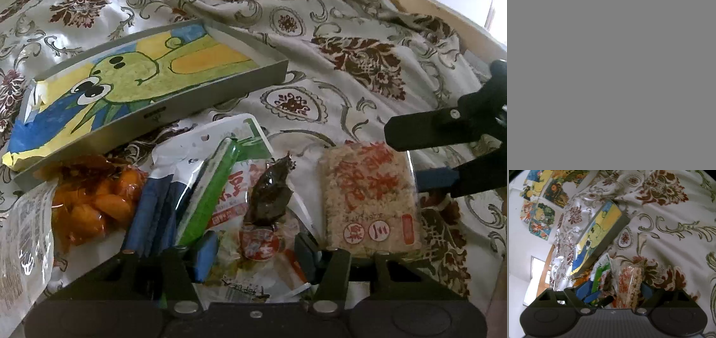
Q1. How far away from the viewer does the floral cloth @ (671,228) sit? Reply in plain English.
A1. Roughly 159 mm.

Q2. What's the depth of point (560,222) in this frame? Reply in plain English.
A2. Depth: 773 mm.

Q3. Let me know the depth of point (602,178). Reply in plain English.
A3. Maybe 635 mm.

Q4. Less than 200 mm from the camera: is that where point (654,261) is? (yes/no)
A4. yes

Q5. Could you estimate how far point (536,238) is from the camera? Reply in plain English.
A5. Approximately 1084 mm.

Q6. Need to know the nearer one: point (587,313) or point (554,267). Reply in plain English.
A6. Point (587,313) is closer to the camera.

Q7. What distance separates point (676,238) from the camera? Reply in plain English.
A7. Close to 147 mm.

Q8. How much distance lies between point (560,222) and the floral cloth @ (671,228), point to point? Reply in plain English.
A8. 924 mm

